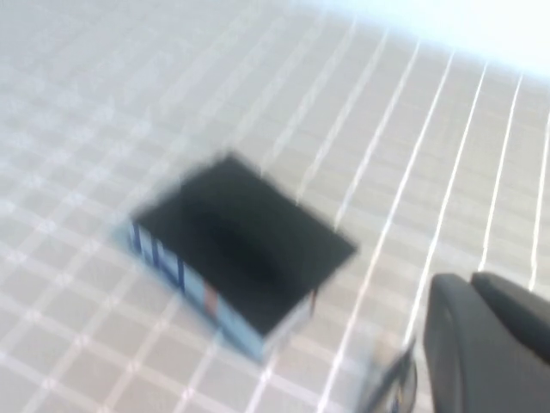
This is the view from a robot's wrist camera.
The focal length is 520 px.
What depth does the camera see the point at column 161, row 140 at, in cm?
61.3 cm

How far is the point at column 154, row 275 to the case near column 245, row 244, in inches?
3.8 in

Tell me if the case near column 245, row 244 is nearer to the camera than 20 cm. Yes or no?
no

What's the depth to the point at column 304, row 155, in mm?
623 mm

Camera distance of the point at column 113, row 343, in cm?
44.1 cm

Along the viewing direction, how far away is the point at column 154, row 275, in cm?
48.9 cm

